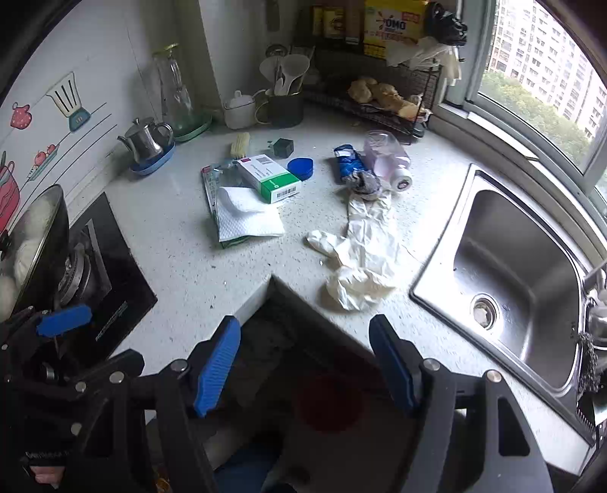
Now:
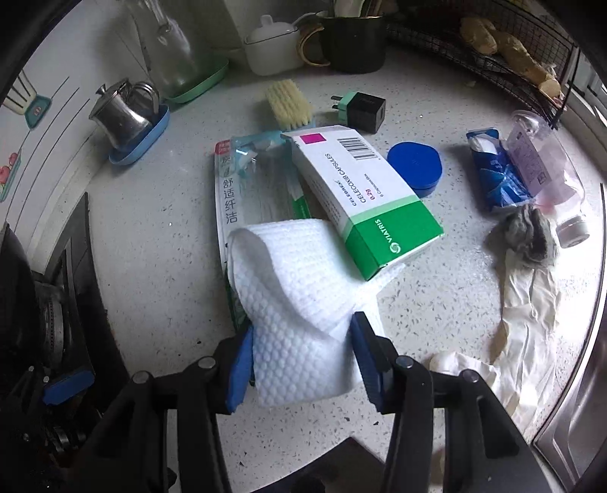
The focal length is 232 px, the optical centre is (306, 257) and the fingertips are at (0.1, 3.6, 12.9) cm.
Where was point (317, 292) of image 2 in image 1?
[245, 204]
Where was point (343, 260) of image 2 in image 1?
[259, 198]
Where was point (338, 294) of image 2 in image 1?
[255, 205]
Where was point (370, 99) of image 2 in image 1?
[286, 140]
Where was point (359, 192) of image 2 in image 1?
[263, 174]
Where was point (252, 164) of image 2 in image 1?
[223, 175]
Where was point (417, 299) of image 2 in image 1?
[299, 214]
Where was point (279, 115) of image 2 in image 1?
[232, 151]
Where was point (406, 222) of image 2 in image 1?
[282, 179]
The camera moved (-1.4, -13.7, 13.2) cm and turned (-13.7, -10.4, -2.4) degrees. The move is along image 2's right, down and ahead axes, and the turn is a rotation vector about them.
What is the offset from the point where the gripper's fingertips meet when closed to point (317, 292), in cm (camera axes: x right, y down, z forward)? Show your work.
Same point in image 1: (245, 204)
Lens distortion: small
With the camera's turn undone = (245, 204) rotated by (13.7, 10.4, 2.4) degrees = (289, 142)
Disparity in y = 142 − 292 = -150 px
Pixels from centre = 142 − 257 = -115 px
Depth = (focal length × move down − pixels from centre × move ahead) / disparity = (232 × (-13.7) − (-115) × 13.2) / (-150) = (-3178.4 − (-1518)) / (-150) = -1660.4 / (-150) = 11.1 cm
Right of the camera = (x − centre x) × depth / focal length = (317 − 306) × 11.1 / 232 = 0.5 cm
Down from the camera = (y − centre y) × depth / focal length = (292 − 257) × 11.1 / 232 = 1.7 cm
Offset = (right, down, depth) − fingertips = (0.5, 1.7, 11.1) − (0.1, 3.6, 12.9) = (0.4, -1.9, -1.8) cm
Would closing now pinch that exact spot? no
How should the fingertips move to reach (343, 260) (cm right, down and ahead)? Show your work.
Same point in image 1: (259, 198)
Lens distortion: small
With the camera's turn undone = (259, 198) rotated by (13.7, 10.4, 2.4) degrees = (303, 134)
Disparity in y = 134 − 260 = -126 px
Pixels from centre = 134 − 257 = -123 px
Depth = (focal length × move down − pixels from centre × move ahead) / disparity = (232 × (-13.7) − (-123) × 13.2) / (-126) = (-3178.4 − (-1623.6)) / (-126) = -1554.8 / (-126) = 12.3 cm
Right of the camera = (x − centre x) × depth / focal length = (343 − 306) × 12.3 / 232 = 2.0 cm
Down from the camera = (y − centre y) × depth / focal length = (260 − 257) × 12.3 / 232 = 0.2 cm
Offset = (right, down, depth) − fingertips = (2.0, 0.2, 12.3) − (0.1, 3.6, 12.9) = (1.9, -3.4, -0.6) cm
Would closing now pinch that exact spot? no
